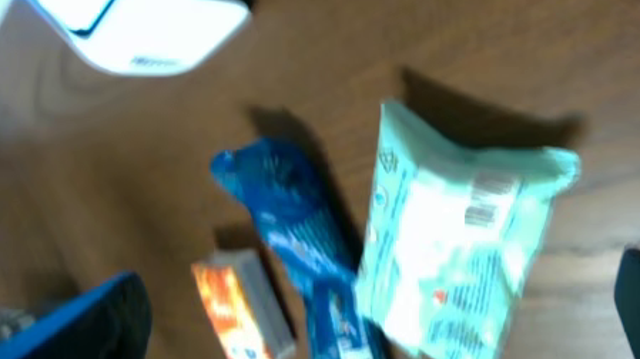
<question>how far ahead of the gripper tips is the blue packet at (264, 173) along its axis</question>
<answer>14.0 cm</answer>
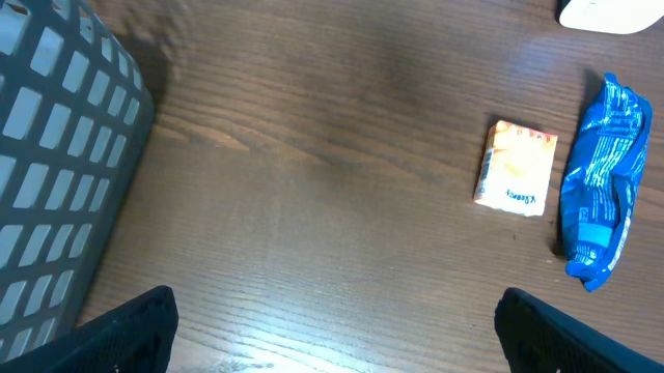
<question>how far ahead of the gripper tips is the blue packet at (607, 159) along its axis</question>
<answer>21.1 cm</answer>
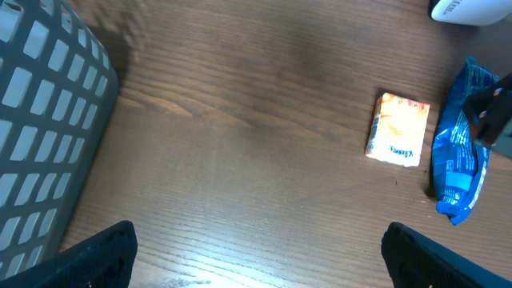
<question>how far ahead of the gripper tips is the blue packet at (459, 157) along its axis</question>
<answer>18.6 cm</answer>
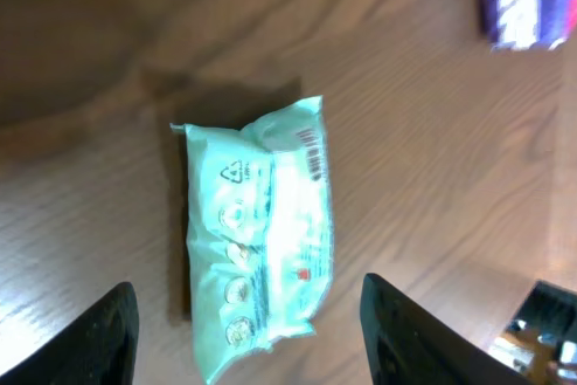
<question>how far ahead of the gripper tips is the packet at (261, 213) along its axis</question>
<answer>6.3 cm</answer>
